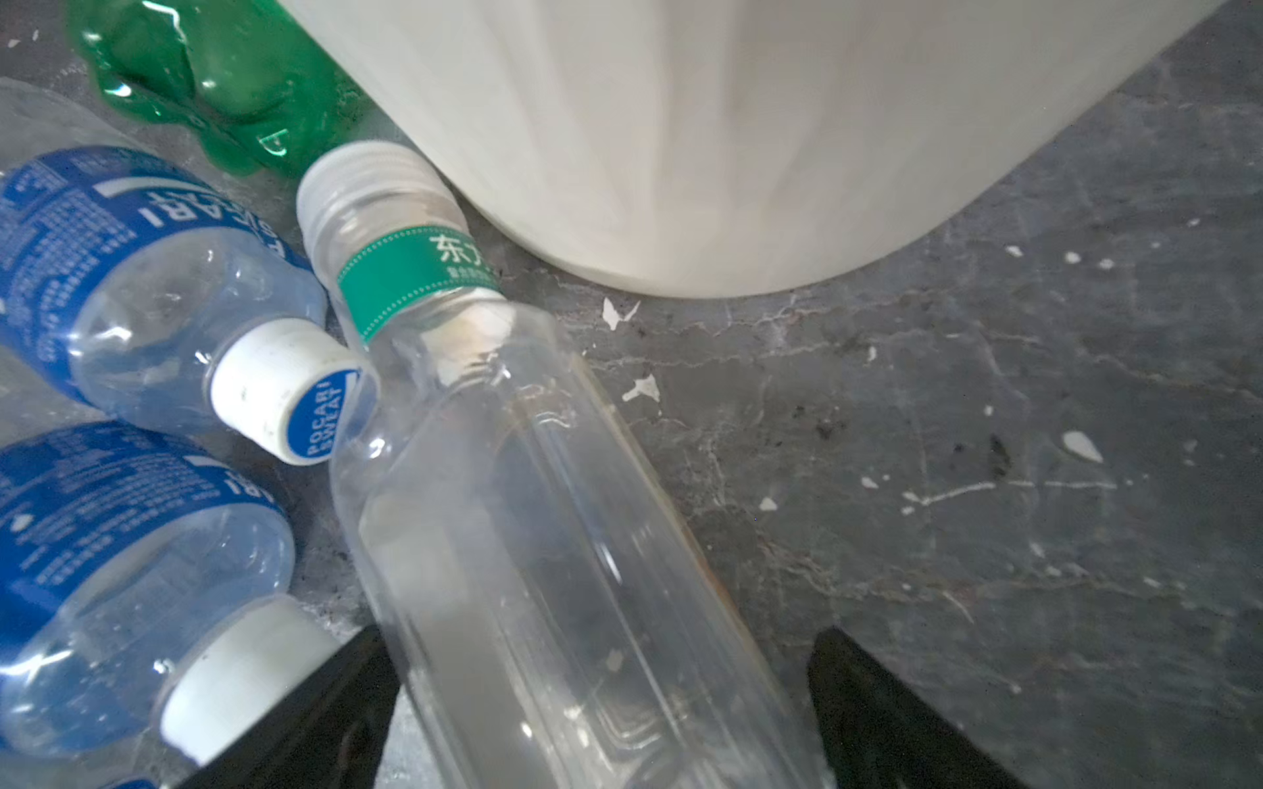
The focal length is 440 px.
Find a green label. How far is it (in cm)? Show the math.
Pixel: (418, 261)
Opposite edges: (346, 301), (477, 248)
Size in pixels = √((477 - 346)² + (301 - 248)²) = 141 px
Physical size ≈ 3.2 cm
Distance = focal length × physical size / size in pixels = 440 × 3.2 / 141 = 10.0 cm
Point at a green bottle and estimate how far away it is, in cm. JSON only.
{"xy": [217, 67], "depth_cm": 12.0}
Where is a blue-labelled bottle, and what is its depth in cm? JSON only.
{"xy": [164, 310], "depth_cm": 10.1}
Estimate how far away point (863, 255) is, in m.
0.115
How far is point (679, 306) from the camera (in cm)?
13.5
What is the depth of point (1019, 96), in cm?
6.3
